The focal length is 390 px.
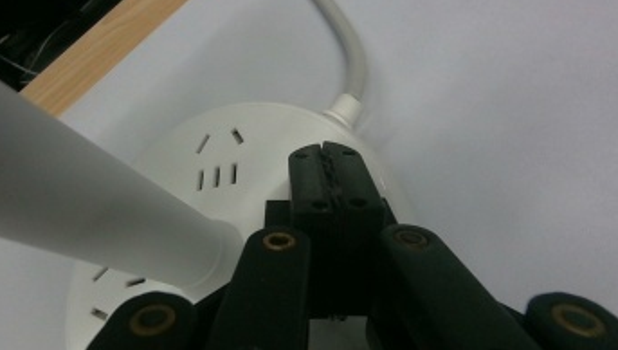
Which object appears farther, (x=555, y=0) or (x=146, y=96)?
(x=146, y=96)

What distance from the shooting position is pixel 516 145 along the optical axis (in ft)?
0.439

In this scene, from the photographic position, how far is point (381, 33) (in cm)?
17.2

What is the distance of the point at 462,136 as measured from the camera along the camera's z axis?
0.463 feet

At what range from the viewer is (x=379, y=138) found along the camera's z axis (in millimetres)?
151

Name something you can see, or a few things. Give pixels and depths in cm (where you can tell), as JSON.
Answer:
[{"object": "white stem", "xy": [38, 193], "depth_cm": 6.1}, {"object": "cable", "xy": [336, 22]}, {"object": "wooden strip", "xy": [119, 35], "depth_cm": 28.0}]

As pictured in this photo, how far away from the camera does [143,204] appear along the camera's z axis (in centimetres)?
8.1

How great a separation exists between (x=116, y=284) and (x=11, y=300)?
118 mm

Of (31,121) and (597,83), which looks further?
(597,83)

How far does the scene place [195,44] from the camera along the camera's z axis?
213 millimetres

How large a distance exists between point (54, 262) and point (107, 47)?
0.169 metres

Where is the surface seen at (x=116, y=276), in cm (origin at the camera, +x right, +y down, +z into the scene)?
(-5.8, 3.1, 11.5)

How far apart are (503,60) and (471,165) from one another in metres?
0.044

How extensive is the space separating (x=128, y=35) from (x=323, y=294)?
0.888ft

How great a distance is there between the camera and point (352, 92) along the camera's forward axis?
162 mm

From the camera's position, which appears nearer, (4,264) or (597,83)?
(597,83)

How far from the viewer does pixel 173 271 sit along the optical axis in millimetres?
97

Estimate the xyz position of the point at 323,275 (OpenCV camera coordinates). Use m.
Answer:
(0.003, 0.019, 0.076)
